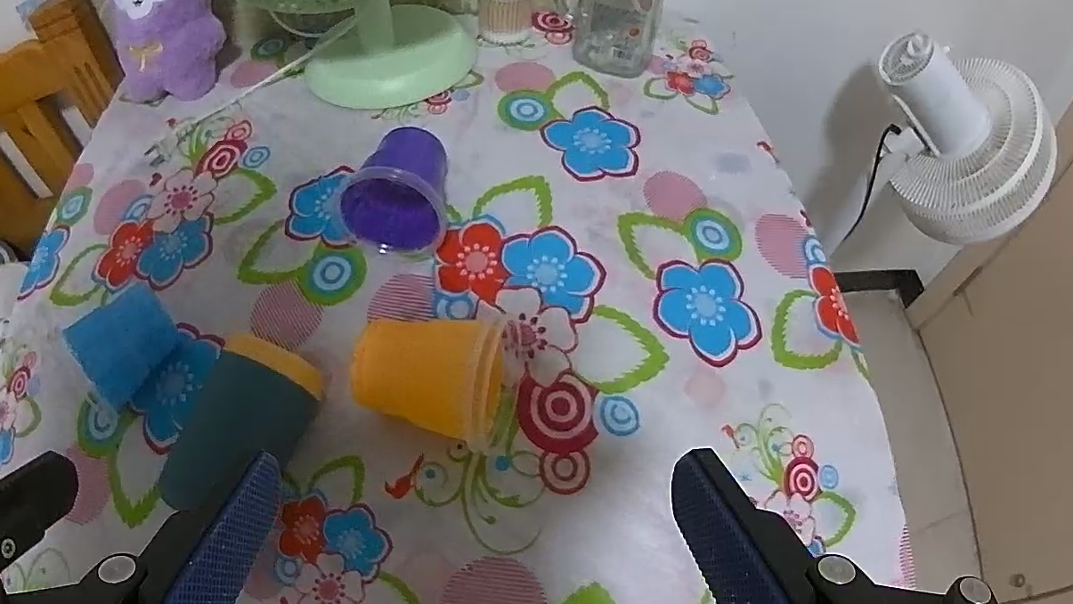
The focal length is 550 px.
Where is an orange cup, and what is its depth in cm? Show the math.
Position in the image: (431, 375)
Edge pixels: (425, 431), (427, 320)
Size in the image = √((427 − 425)² + (431 − 320)²) = 111 px
Actual size ≈ 6.0 cm
Depth = focal length × actual size ÷ size in the image = 550 × 6.0 ÷ 111 = 29.7 cm
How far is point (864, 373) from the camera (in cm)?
32.7
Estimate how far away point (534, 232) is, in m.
0.40
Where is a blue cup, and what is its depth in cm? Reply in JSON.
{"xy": [119, 348], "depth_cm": 30.3}
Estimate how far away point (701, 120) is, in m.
0.46
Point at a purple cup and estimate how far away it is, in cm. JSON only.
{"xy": [395, 200], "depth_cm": 40.8}
